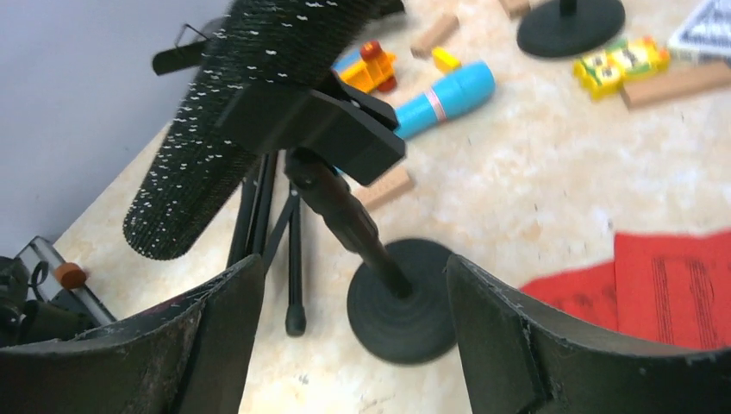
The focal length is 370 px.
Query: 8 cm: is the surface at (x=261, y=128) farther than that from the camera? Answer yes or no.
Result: Yes
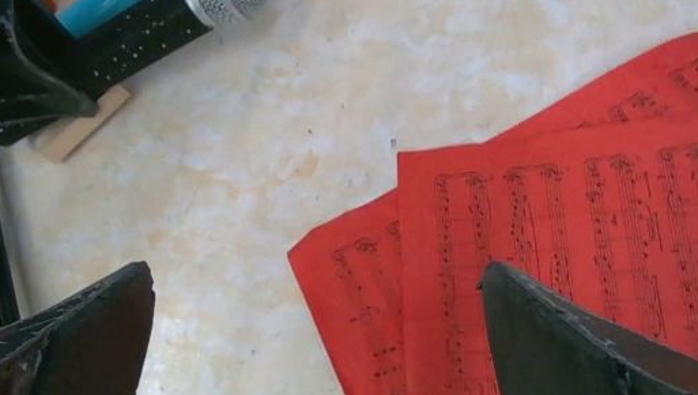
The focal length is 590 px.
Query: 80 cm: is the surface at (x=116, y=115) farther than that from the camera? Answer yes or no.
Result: No
